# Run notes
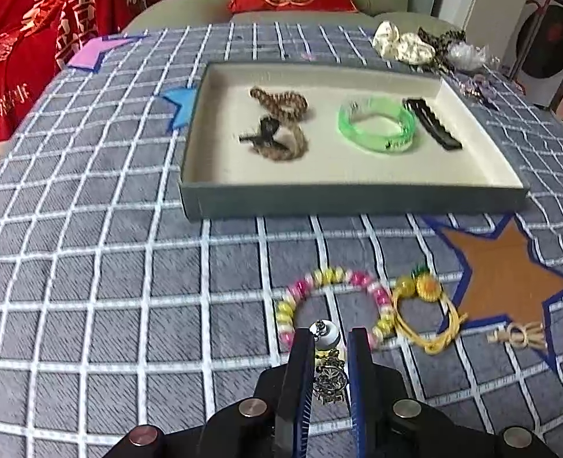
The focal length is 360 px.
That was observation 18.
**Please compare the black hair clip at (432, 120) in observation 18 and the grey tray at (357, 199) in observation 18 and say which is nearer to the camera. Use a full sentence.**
Of the black hair clip at (432, 120) in observation 18 and the grey tray at (357, 199) in observation 18, nearest the camera position is the grey tray.

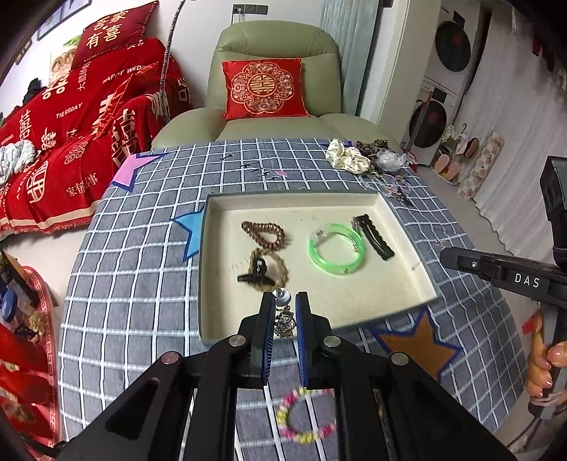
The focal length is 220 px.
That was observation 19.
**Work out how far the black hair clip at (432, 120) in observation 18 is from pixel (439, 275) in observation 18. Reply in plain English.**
Straight-line distance, the black hair clip at (432, 120) in observation 18 to pixel (439, 275) in observation 18: 202 millimetres.

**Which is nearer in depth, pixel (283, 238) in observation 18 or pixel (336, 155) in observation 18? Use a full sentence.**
Between pixel (283, 238) in observation 18 and pixel (336, 155) in observation 18, the one that comes first in depth is pixel (283, 238) in observation 18.

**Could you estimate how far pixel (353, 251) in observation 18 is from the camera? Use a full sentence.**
From the lens, pixel (353, 251) in observation 18 is about 241 millimetres away.

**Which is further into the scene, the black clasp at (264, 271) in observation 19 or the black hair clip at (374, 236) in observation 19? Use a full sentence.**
Looking at the black clasp at (264, 271) in observation 19 and the black hair clip at (374, 236) in observation 19, the one further back is the black hair clip.

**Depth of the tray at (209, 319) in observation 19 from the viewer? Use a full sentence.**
Measured from the camera, the tray at (209, 319) in observation 19 is 212 millimetres away.

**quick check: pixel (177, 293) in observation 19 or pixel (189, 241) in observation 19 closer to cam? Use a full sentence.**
Comparing how far pixel (177, 293) in observation 19 and pixel (189, 241) in observation 19 are from the camera, the nearer is pixel (177, 293) in observation 19.

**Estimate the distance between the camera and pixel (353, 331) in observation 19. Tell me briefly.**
Pixel (353, 331) in observation 19 sits 229 millimetres from the camera.

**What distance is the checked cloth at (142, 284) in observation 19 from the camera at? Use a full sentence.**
Relative to the camera, the checked cloth at (142, 284) in observation 19 sits at a depth of 234 millimetres.

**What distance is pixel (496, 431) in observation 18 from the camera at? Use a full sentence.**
Looking through the camera, pixel (496, 431) in observation 18 is about 159 millimetres away.

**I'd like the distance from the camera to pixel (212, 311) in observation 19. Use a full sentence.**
Measured from the camera, pixel (212, 311) in observation 19 is 221 millimetres away.

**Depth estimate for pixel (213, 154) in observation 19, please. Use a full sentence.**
As far as I can tell, pixel (213, 154) in observation 19 is 447 millimetres from the camera.

